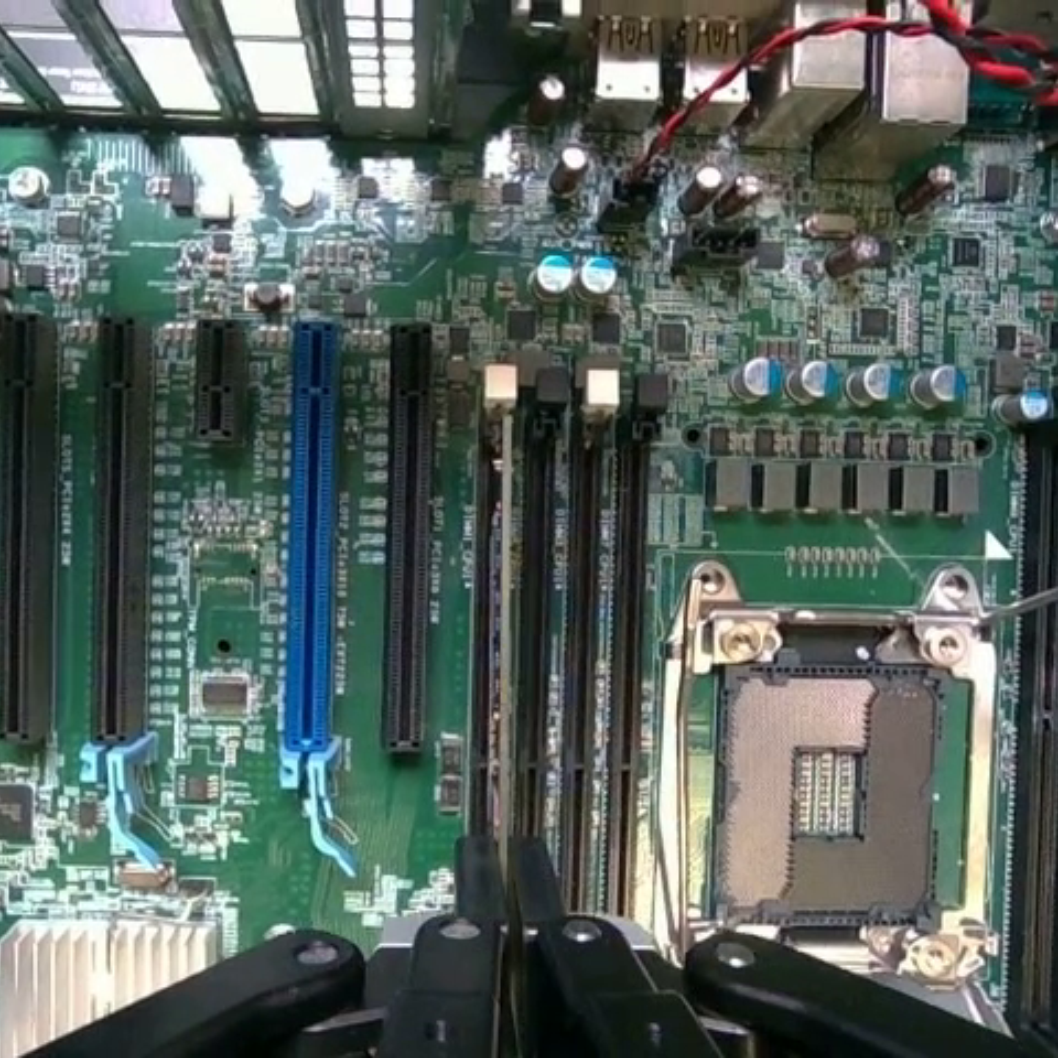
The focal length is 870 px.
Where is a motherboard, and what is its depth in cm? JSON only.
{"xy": [236, 640], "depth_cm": 19.2}
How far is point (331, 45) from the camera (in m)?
0.155
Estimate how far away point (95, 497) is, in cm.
18.6
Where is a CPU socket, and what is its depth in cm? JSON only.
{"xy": [827, 783], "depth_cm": 19.5}
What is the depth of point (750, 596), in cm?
19.5
